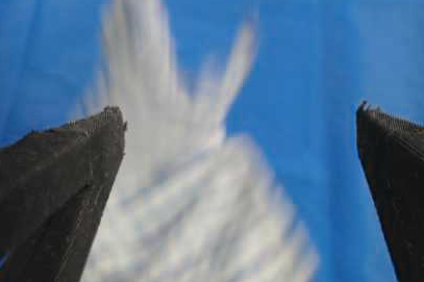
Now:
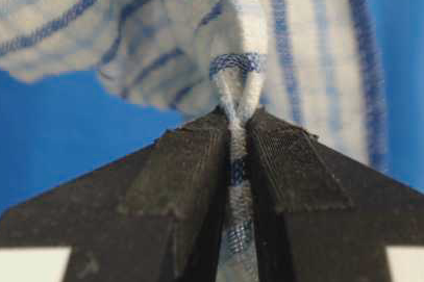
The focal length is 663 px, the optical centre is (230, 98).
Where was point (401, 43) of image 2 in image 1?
[345, 150]
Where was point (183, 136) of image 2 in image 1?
on the gripper
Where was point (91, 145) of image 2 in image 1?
hidden
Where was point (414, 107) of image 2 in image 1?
[359, 204]
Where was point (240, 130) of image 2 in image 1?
moved
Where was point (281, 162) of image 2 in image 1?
on the gripper
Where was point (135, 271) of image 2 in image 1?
on the gripper
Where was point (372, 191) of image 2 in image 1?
on the gripper
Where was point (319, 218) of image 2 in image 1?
on the gripper
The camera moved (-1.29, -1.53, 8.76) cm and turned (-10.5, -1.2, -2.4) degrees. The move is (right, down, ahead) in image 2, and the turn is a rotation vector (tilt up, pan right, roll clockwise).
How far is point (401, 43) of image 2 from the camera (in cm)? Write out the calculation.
Same point in image 1: (345, 150)
Lens distortion: small
Corrected for the turn = (345, 150) rotated by (10.5, 1.2, 2.4) degrees = (360, 33)
Parallax in x = 360 − 401 = -41 px
Pixels from centre = 360 − 230 = 130 px
Depth = (focal length × move right − pixels from centre × move ahead) / parallax = (663 × (-1.29) − 130 × 8.76) / (-41) = (-855.27 − 1138.8) / (-41) = -1994.07 / (-41) = 48.6 cm
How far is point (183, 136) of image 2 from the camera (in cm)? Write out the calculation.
Same point in image 1: it moves with the camera, so can't triangulate
Estimated depth ≈ 13.5 cm
